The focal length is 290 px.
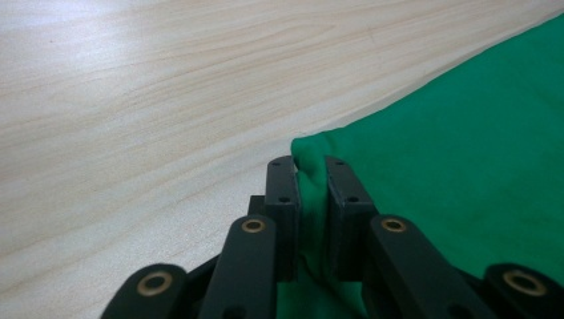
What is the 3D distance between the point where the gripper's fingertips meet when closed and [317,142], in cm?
2.3

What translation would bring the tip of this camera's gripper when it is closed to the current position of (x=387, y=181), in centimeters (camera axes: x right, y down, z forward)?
(3.8, 0.2, 1.4)

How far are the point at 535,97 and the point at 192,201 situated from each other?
220mm

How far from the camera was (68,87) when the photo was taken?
0.135m

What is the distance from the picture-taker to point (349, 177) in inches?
3.52

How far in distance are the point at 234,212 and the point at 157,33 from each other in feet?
0.363

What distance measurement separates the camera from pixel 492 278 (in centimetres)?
5.7

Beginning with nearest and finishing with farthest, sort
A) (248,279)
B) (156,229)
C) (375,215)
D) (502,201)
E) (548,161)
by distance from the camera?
(248,279), (375,215), (156,229), (502,201), (548,161)

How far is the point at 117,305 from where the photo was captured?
0.164 ft

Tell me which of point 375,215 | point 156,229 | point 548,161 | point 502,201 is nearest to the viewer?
point 375,215

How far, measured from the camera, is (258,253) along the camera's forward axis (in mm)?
60

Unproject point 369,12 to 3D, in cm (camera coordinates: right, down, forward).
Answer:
(6.1, -10.3, 20.0)

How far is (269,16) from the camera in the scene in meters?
0.181

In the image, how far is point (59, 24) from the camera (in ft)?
0.494

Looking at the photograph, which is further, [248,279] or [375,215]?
[375,215]

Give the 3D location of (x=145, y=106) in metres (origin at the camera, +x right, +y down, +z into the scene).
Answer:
(-0.064, -0.025, 0.137)

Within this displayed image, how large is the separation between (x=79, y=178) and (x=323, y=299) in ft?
0.346

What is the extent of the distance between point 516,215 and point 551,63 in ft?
0.465

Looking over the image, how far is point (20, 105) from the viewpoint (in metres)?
0.127

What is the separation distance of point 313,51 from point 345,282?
135 millimetres

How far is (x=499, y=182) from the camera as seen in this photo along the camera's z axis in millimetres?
147

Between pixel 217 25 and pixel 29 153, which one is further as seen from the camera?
pixel 217 25

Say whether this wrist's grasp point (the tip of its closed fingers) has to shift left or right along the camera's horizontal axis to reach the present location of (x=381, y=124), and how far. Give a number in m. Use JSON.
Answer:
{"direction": "right", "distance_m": 0.043}

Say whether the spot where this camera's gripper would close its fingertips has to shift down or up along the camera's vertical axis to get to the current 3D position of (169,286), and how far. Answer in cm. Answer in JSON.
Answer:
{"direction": "down", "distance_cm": 1.7}

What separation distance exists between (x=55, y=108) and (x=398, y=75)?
18.2cm

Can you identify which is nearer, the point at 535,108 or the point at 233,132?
the point at 233,132

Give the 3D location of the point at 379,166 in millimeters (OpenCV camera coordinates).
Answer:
(45, 3, 132)
